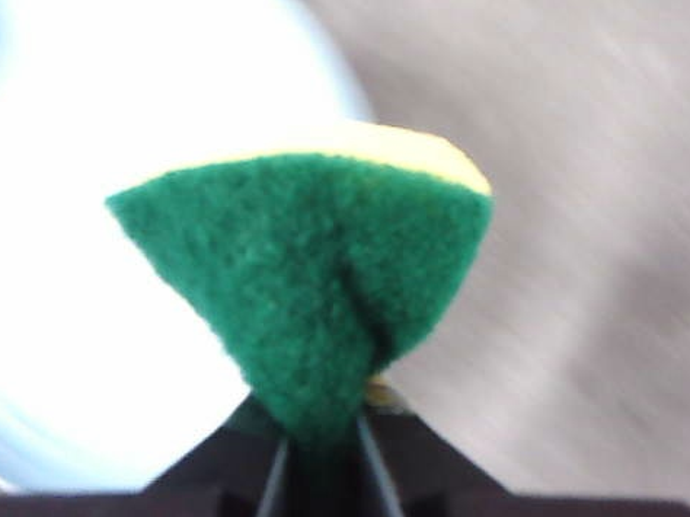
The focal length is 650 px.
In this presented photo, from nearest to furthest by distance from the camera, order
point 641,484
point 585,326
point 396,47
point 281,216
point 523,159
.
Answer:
1. point 281,216
2. point 641,484
3. point 585,326
4. point 523,159
5. point 396,47

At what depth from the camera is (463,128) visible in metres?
0.334

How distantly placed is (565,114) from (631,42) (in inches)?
1.91

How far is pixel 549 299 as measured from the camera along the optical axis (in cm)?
29.9

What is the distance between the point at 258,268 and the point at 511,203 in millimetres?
242

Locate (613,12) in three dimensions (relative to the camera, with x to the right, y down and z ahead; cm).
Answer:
(13.5, -12.4, 33.3)

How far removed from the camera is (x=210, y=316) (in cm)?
9.7

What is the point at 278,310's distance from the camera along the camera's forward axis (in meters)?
0.095

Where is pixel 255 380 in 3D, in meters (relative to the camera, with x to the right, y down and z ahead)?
(-0.013, 0.018, 0.099)

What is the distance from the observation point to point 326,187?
0.095m

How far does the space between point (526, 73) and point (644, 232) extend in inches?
3.88

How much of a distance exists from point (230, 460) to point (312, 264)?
1.14 inches

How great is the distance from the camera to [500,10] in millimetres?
348

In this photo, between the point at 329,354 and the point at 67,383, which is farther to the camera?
the point at 67,383

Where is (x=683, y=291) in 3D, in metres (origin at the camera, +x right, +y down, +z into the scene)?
(0.144, 0.014, 0.287)

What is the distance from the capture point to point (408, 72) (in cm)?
35.0

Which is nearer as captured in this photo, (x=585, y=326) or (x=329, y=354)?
(x=329, y=354)

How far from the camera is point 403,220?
0.320 ft

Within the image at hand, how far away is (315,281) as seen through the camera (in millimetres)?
96

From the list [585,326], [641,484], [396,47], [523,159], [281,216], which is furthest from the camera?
[396,47]

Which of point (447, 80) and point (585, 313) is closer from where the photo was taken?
point (585, 313)

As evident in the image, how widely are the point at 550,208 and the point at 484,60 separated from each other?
89mm

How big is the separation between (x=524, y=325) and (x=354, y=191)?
0.221 m
